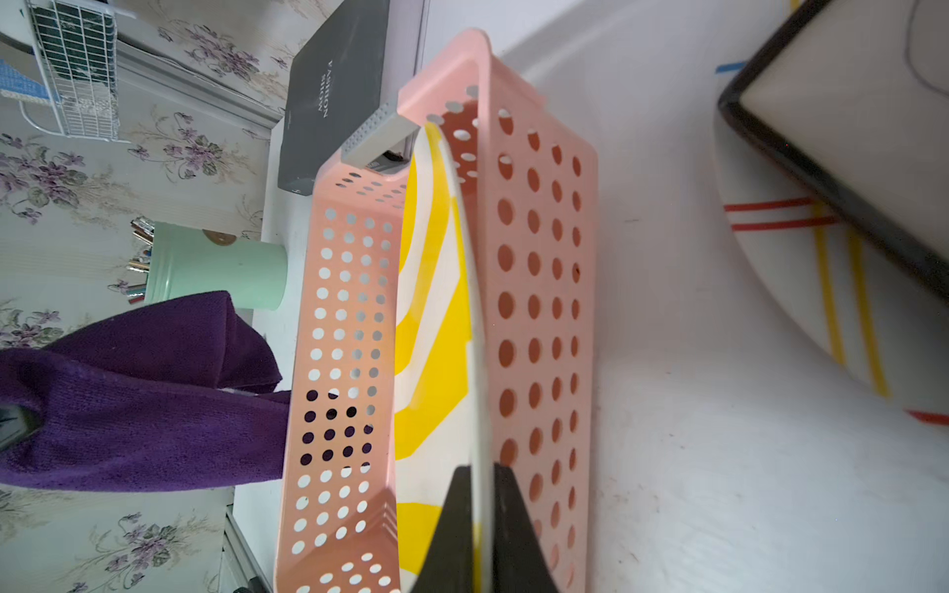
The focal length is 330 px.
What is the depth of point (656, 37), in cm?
17.2
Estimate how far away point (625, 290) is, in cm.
17.1
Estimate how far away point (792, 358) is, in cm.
12.6
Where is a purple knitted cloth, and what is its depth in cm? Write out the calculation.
Location: (143, 429)
Opposite edges: (132, 311), (149, 490)
Size in the image = √((149 - 132)² + (490 - 311)²) = 180 px
Real size ≈ 10.3 cm
Depth = focal length · real size / size in the image = 330 · 10.3 / 180 = 18.9 cm
